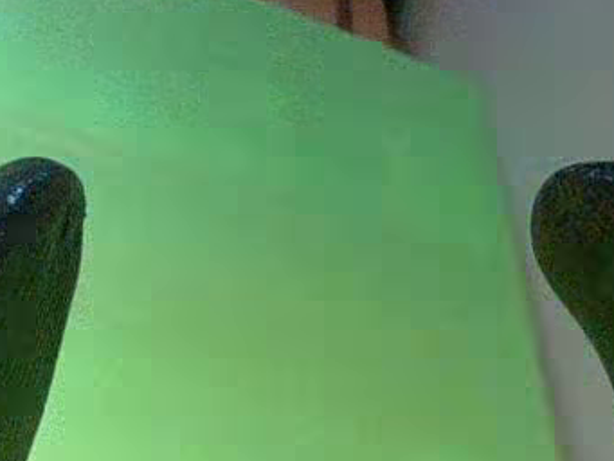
camera-to-pixel (297, 170) distance (cm):
44
3D distance between pixel (297, 170) and pixel (357, 0) (cm):
50
nearer to lens (pixel (555, 197) / pixel (400, 240)):
pixel (555, 197)
farther from viewpoint pixel (357, 0) vs pixel (296, 443):
pixel (357, 0)
